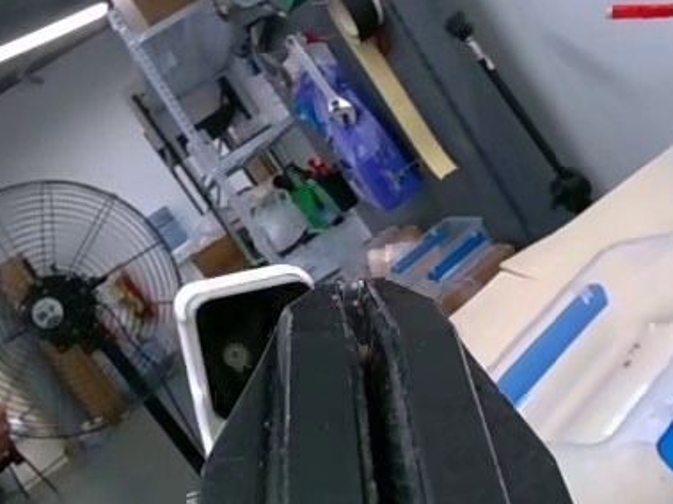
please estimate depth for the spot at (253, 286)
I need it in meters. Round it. 0.21 m
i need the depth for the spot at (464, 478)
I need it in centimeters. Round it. 6 cm
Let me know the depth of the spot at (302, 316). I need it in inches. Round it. 3 in
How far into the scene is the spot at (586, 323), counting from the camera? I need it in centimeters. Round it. 49 cm
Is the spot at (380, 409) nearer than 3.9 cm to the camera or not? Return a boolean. false
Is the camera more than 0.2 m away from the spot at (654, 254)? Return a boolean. true
